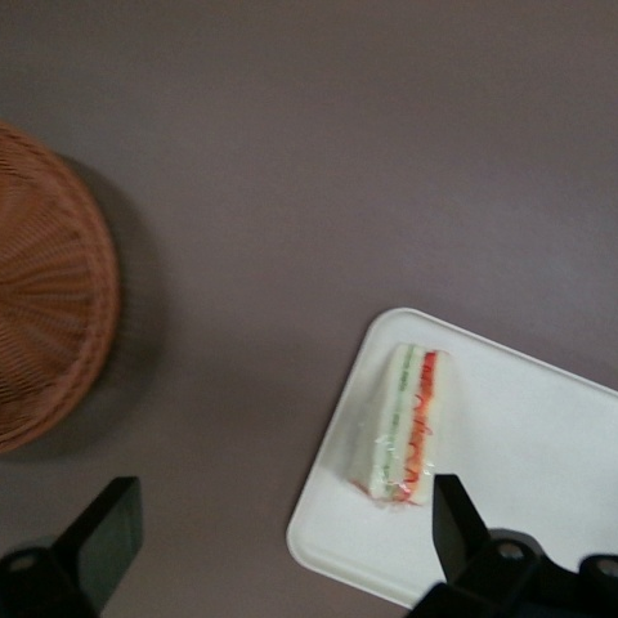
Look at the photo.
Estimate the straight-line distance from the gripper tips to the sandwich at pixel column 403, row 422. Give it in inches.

11.9 in

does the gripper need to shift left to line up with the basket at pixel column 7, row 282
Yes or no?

yes

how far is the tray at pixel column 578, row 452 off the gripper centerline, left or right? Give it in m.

right 0.226 m

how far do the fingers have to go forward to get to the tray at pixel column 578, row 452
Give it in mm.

280 mm

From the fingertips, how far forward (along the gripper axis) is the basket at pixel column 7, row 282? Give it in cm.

30.7 cm

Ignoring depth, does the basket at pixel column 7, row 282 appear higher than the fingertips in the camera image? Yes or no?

yes

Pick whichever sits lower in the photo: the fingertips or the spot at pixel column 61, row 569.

the spot at pixel column 61, row 569

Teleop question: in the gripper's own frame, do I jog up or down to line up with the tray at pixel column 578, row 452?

down

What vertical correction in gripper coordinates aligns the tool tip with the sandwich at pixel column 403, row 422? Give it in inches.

down 3.7 in

